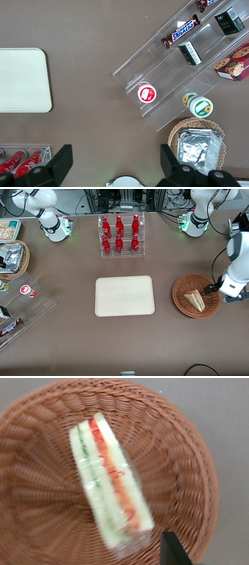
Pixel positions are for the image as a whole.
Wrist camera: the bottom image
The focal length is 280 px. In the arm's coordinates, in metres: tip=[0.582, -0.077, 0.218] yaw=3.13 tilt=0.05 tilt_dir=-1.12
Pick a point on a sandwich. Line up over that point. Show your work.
Sandwich: pixel (110, 483)
Where the gripper would land: (90, 484)
Error right in the image: about 0.019 m
Error up in the image: about 0.002 m
Image right, in the arm's axes = (cos(yaw), sin(yaw)) = (cos(3.13), sin(3.13)) = (-1.000, 0.012)
Image up, in the arm's axes = (-sin(yaw), cos(yaw)) = (-0.012, -1.000)
Move = error right * image right + error up * image up = 0.019 * (-1.000, 0.012) + 0.002 * (-0.012, -1.000) = (-0.019, -0.002) m
Goal = tip + move = (0.582, -0.077) + (-0.019, -0.002) = (0.563, -0.079) m
Distance to move = sqrt((-0.019)^2 + (-0.002)^2) = 0.019 m
Lined up before the move (within 0.02 m)? 0.019 < 0.02, so yes
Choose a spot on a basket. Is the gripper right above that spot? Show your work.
Basket: pixel (19, 470)
Where the gripper would land: (90, 484)
Error right in the image: about -0.099 m
Error up in the image: about -0.004 m
Image right, in the arm's axes = (cos(yaw), sin(yaw)) = (cos(3.13), sin(3.13)) = (-1.000, 0.012)
Image up, in the arm's axes = (-sin(yaw), cos(yaw)) = (-0.012, -1.000)
Move = error right * image right + error up * image up = -0.099 * (-1.000, 0.012) + (-0.004) * (-0.012, -1.000) = (0.099, 0.003) m
Goal = tip + move = (0.582, -0.077) + (0.099, 0.003) = (0.681, -0.074) m
Distance to move = sqrt(0.099^2 + 0.003^2) = 0.099 m
Lined up (within 0.02 m)? 0.099 >= 0.02, so no
